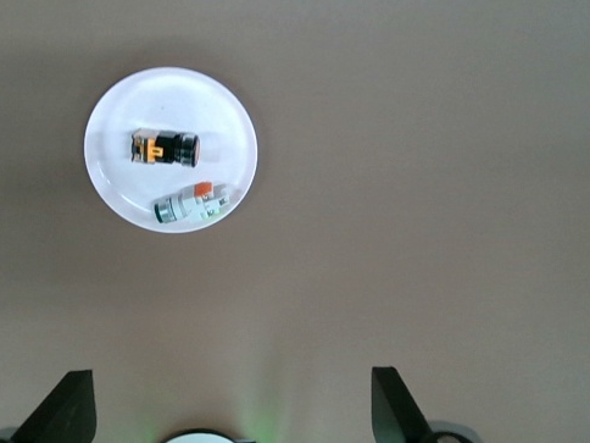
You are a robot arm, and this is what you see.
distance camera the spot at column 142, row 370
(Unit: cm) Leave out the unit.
63.3
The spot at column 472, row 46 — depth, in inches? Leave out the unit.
20.7
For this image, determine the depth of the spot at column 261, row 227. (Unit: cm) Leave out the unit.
57.4
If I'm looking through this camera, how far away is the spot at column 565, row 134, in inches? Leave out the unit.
23.3
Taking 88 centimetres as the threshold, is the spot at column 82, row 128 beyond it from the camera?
no
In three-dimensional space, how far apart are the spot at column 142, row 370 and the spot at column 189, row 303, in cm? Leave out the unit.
12.6
